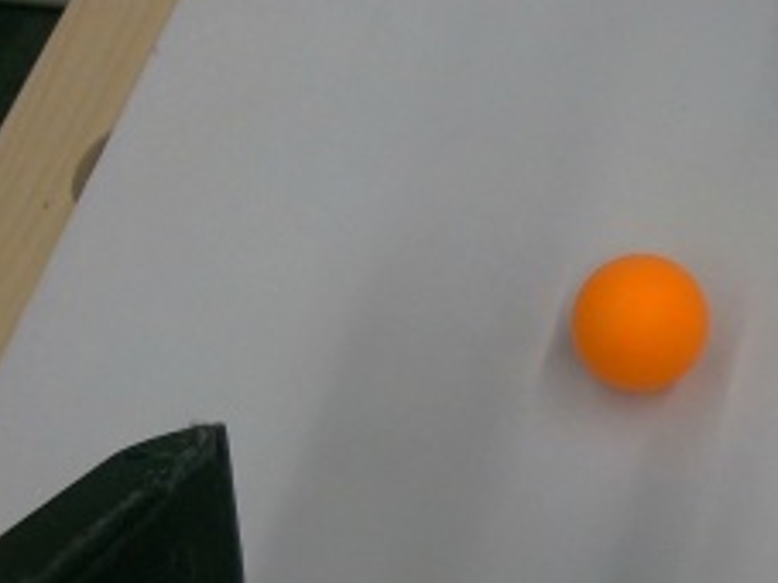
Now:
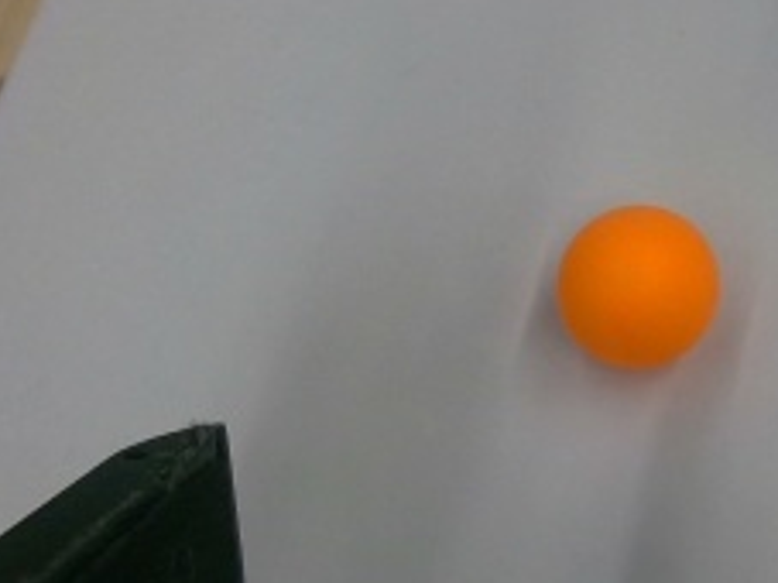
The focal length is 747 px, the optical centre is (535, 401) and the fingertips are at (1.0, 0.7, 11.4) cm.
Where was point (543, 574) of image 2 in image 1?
[549, 570]
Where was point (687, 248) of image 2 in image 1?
[681, 289]
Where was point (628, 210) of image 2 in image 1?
[633, 258]
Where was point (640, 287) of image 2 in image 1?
[641, 321]
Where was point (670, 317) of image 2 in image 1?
[666, 347]
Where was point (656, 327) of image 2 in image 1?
[654, 355]
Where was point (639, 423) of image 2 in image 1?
[640, 437]
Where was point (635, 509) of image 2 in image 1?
[634, 513]
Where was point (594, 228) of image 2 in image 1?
[604, 272]
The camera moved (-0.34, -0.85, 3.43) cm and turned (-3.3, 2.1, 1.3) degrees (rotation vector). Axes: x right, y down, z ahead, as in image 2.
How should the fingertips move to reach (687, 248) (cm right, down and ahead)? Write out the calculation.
Same point in image 1: (681, 289)
Lens distortion: small
Corrected for the turn = (681, 289) rotated by (3.3, -2.1, -1.3) degrees = (651, 242)
Disparity in x = 651 - 687 = -36 px
Pixels from centre = 651 - 535 = 116 px
Depth = (focal length × move right - pixels from centre × move ahead) / disparity = (747 × (-0.34) - 116 × 3.43) / (-36) = (-253.98 - 397.88) / (-36) = -651.86 / (-36) = 18.1 cm
Right of the camera = (x - centre x) × depth / focal length = (687 - 535) × 18.1 / 747 = 3.7 cm
Down from the camera = (y - centre y) × depth / focal length = (248 - 401) × 18.1 / 747 = -3.7 cm
From the fingertips = (right, down, depth) - fingertips = (3.7, -3.7, 18.1) - (1.0, 0.7, 11.4) = (2.7, -4.4, 6.7) cm
Between the fingers? no
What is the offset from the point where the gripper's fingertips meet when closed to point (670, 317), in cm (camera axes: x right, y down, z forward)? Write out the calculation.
Same point in image 1: (666, 347)
Lens distortion: small
Corrected for the turn = (666, 347) rotated by (3.3, -2.1, -1.3) degrees = (637, 301)
Disparity in x = 637 - 670 = -33 px
Pixels from centre = 637 - 535 = 102 px
Depth = (focal length × move right - pixels from centre × move ahead) / disparity = (747 × (-0.34) - 102 × 3.43) / (-33) = (-253.98 - 349.86) / (-33) = -603.84 / (-33) = 18.3 cm
Right of the camera = (x - centre x) × depth / focal length = (670 - 535) × 18.3 / 747 = 3.3 cm
Down from the camera = (y - centre y) × depth / focal length = (317 - 401) × 18.3 / 747 = -2.1 cm
From the fingertips = (right, down, depth) - fingertips = (3.3, -2.1, 18.3) - (1.0, 0.7, 11.4) = (2.3, -2.8, 6.9) cm
Between the fingers? no
